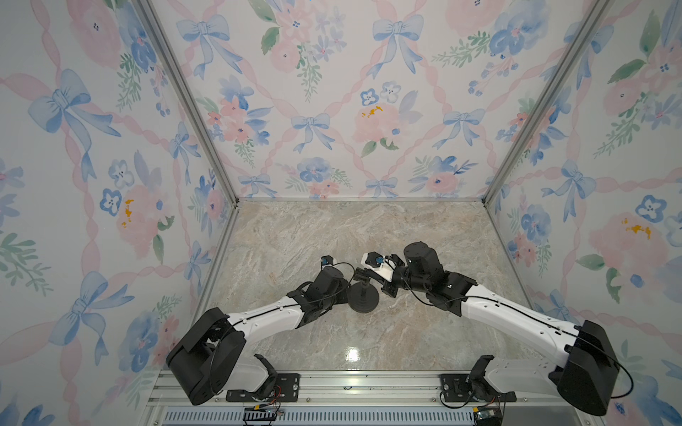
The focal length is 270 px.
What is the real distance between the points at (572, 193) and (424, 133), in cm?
51.1
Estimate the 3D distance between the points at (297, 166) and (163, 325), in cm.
72.9
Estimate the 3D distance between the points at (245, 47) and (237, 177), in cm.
53.1
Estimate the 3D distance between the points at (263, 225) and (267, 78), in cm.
55.8
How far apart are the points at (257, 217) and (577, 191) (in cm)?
114.2
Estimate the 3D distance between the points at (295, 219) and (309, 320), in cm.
59.0
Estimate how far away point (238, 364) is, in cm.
54.6
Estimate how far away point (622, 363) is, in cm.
65.4
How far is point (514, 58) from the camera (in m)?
0.814
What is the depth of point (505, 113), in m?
0.949
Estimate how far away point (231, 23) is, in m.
0.753
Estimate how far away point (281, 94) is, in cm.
90.7
